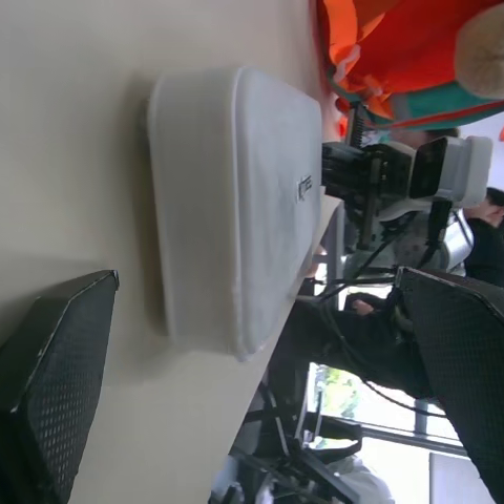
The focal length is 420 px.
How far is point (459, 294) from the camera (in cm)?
7.5
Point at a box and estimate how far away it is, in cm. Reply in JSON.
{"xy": [232, 201], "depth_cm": 10.4}
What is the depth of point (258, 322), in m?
0.122
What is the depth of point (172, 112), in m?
0.103
